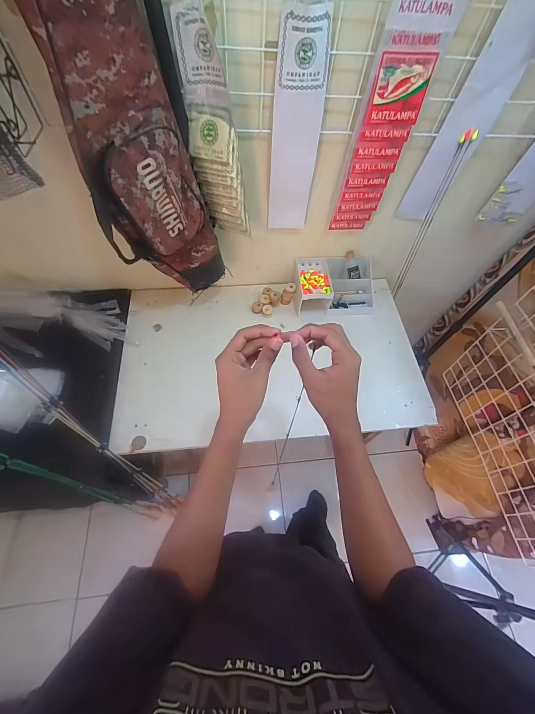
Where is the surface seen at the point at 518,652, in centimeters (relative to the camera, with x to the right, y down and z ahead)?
(19.8, 23.3, 23.8)

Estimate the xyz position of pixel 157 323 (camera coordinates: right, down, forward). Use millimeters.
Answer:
(-316, -95, 867)

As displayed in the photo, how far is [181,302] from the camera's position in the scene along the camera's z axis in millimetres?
922

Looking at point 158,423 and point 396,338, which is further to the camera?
point 396,338

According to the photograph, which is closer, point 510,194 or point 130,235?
point 130,235

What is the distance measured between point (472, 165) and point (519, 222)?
0.23 m

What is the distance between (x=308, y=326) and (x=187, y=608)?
0.32m

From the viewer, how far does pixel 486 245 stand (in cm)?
87.5

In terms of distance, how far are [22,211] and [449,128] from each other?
96.9 centimetres

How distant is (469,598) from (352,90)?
4.286ft

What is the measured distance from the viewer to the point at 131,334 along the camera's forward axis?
0.84m

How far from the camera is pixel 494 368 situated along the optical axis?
884mm

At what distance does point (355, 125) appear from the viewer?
594 mm

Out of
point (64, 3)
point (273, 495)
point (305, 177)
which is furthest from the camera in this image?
point (273, 495)

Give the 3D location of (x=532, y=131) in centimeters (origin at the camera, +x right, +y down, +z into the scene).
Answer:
(55.8, -47.4, 63.5)

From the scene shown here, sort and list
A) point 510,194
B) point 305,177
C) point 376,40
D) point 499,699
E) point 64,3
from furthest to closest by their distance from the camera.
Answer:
point 510,194
point 305,177
point 376,40
point 64,3
point 499,699

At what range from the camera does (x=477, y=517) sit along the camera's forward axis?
106.7 centimetres

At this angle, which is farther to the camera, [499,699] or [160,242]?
[160,242]

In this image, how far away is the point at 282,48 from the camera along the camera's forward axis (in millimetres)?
485

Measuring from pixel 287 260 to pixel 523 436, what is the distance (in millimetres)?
819

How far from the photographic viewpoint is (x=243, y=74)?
1.700 feet

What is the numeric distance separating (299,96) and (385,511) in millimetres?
669

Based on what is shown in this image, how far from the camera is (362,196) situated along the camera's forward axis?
27.96 inches
